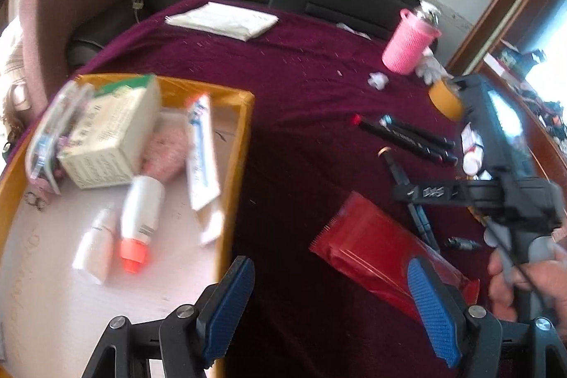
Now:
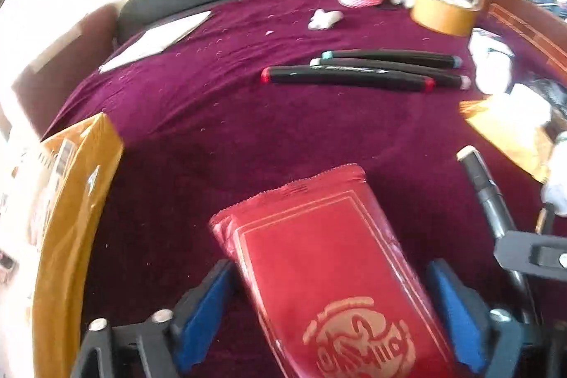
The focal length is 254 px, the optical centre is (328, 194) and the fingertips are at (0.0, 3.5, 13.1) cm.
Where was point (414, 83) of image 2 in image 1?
[433, 158]
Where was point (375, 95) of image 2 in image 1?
[413, 158]
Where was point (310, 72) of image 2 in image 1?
[384, 131]
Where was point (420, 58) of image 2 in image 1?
[436, 139]
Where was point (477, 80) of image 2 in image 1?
[463, 163]
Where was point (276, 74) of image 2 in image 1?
[363, 123]
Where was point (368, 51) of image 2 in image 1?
[408, 123]
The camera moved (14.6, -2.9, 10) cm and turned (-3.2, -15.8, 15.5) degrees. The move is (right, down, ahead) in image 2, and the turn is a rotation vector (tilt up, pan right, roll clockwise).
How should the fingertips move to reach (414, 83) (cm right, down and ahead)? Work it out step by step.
In image 1: (433, 158)
Lens distortion: significant, but it mostly cancels in the depth
Without the rotation = (433, 158) rotated by (3.2, 15.8, -15.5) degrees = (510, 94)
Shift in x = 510 − 414 = 96 px
Pixels from centre = 510 − 328 = 182 px
Depth = (focal length × move right − pixels from centre × move ahead) ÷ shift = (254 × 14.6 − 182 × 10) ÷ 96 = (3708.4 − 1820) ÷ 96 = 1888.4 ÷ 96 = 19.7 cm
Right of the camera ≈ 7.5 cm
Down from the camera ≈ -9.7 cm
From the fingertips = (right, down, depth) − fingertips = (7.5, -9.7, 19.7) − (0.0, 3.5, 13.1) = (7.5, -13.2, 6.6) cm
Would the fingertips close on that exact spot? no
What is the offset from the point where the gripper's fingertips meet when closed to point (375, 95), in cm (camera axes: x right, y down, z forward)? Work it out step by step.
In image 1: (413, 158)
Lens distortion: small
Without the rotation = (413, 158) rotated by (3.2, 15.8, -15.5) degrees = (484, 102)
Shift in x = 484 − 375 = 109 px
Pixels from centre = 484 − 328 = 156 px
Depth = (focal length × move right − pixels from centre × move ahead) ÷ shift = (254 × 14.6 − 156 × 10) ÷ 109 = (3708.4 − 1560) ÷ 109 = 2148.4 ÷ 109 = 19.7 cm
Right of the camera ≈ 3.8 cm
Down from the camera ≈ -8.3 cm
From the fingertips = (right, down, depth) − fingertips = (3.8, -8.3, 19.7) − (0.0, 3.5, 13.1) = (3.8, -11.8, 6.6) cm
Would the fingertips close on that exact spot? no
